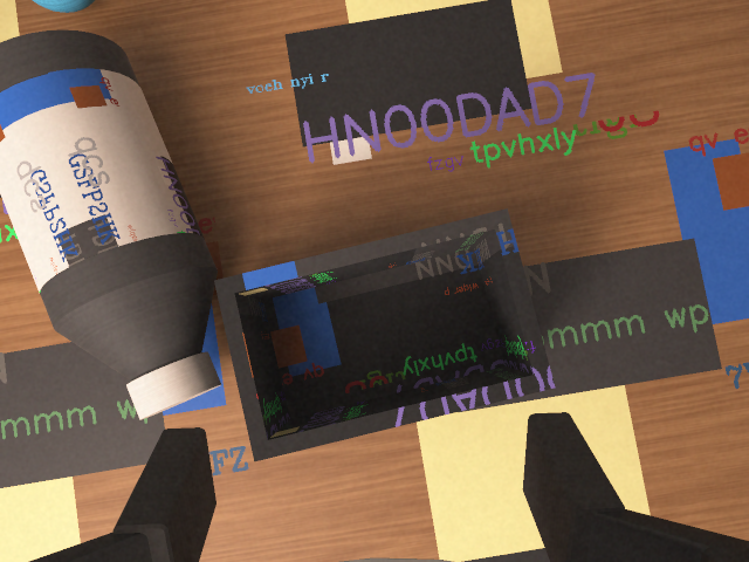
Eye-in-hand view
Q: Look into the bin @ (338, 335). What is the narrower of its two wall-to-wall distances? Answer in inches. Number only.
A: 1.9
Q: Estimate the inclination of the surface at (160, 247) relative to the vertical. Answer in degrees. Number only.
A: 46
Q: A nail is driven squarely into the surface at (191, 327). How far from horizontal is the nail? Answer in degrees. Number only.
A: 23
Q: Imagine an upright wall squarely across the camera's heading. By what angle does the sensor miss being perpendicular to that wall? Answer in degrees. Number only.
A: 5
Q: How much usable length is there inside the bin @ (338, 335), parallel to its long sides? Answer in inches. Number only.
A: 3.5
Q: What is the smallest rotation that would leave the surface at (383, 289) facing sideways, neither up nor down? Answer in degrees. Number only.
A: 90
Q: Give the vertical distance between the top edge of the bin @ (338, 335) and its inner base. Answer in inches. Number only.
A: 1.8
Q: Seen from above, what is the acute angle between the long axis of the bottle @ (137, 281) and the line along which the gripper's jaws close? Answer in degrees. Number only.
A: 68
